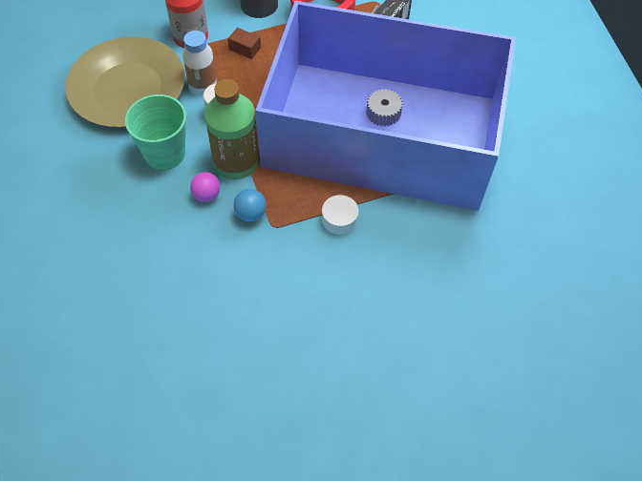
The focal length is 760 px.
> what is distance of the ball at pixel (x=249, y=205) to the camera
About 96.5 centimeters.
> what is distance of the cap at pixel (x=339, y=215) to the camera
About 97.9 centimeters.
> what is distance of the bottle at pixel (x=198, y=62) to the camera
About 105.0 centimeters.
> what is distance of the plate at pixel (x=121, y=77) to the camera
About 112.1 centimeters.
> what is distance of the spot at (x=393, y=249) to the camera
About 98.4 centimeters.
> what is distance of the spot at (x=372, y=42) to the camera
About 106.6 centimeters.
